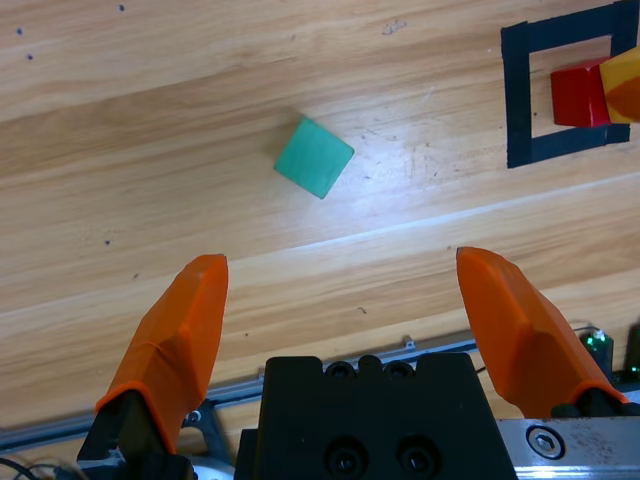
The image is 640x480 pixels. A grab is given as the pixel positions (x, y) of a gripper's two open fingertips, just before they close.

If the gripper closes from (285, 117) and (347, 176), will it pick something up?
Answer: Yes

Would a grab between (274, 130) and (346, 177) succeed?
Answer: Yes

